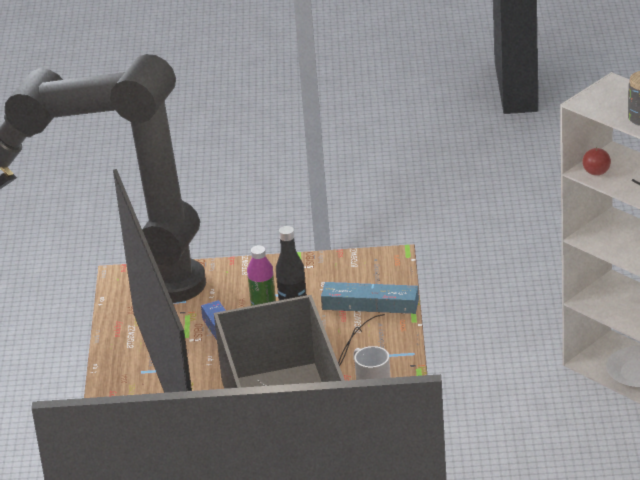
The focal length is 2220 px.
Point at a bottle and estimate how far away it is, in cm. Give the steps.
Pixel: (260, 277)
Edge pixels: (248, 276), (273, 273)
Span in pixels = √((273 - 248)² + (276 - 273)²) = 25 px
Real span ≈ 5.2 cm
Depth = focal length · real span / span in pixels = 2220 · 5.2 / 25 = 461.8 cm
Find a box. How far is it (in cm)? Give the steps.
Pixel: (370, 297)
Edge pixels: (321, 295), (418, 299)
Span in pixels = √((418 - 321)² + (299 - 295)²) = 97 px
Real span ≈ 20.5 cm
Depth = focal length · real span / span in pixels = 2220 · 20.5 / 97 = 469.2 cm
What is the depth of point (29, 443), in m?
5.706
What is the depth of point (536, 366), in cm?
582.6
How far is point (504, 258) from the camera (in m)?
6.244
